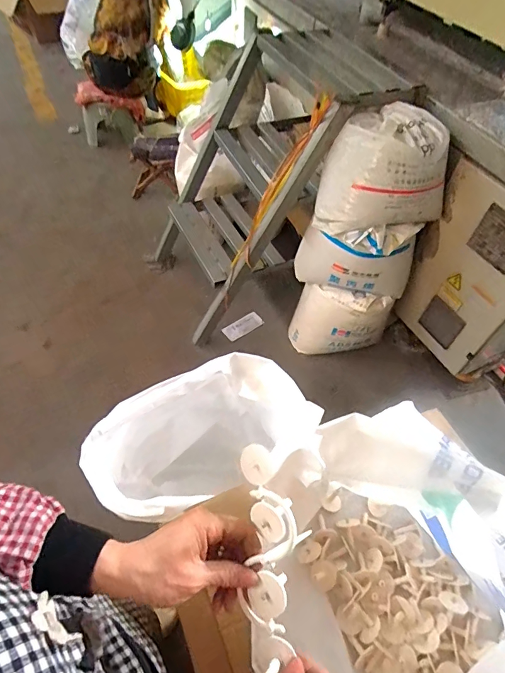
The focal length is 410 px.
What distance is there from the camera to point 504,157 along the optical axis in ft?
2.92

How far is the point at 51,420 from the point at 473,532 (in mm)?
1621

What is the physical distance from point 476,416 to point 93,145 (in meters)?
1.97

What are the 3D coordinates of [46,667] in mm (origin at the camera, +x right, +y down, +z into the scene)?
(-124, 200, 246)

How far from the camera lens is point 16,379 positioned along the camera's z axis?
1.66m

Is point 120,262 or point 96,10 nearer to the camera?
point 96,10

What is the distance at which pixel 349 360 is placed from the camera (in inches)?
68.61

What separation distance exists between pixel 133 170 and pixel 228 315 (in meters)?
0.75

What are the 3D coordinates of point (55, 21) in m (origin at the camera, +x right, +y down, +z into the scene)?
(-0.577, -0.920, 1.190)

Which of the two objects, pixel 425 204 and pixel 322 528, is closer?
pixel 322 528

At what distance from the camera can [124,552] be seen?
34.1 cm

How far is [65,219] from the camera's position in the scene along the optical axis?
186.7 centimetres

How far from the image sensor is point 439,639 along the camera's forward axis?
547 mm

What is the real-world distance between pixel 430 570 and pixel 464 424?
130.8 cm

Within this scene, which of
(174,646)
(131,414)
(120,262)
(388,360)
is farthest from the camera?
(120,262)

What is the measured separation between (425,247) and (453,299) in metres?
0.19

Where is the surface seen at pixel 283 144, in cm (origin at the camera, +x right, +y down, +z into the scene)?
(10.8, -66.2, 140.5)

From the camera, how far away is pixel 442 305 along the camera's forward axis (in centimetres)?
135.6

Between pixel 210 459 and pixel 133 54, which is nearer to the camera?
pixel 133 54

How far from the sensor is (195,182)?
1.51 meters

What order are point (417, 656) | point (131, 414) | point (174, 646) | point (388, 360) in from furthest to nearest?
point (388, 360) > point (174, 646) > point (131, 414) > point (417, 656)

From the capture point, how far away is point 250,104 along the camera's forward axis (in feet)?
4.43

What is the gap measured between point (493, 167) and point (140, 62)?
1144 millimetres
